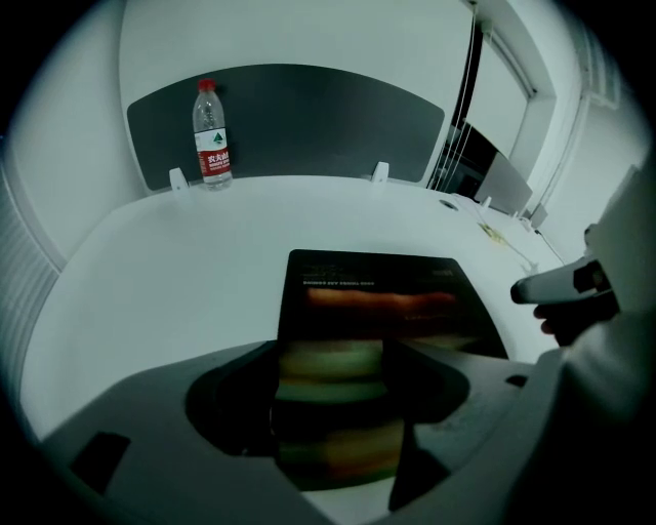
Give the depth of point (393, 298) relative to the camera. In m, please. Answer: around 0.142 meters
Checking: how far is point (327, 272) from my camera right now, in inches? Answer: around 6.2 inches
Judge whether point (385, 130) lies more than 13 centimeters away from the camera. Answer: yes
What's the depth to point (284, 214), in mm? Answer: around 229 millimeters
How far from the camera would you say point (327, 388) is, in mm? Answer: around 88 millimeters
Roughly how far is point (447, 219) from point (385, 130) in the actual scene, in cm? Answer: around 26.3 centimeters
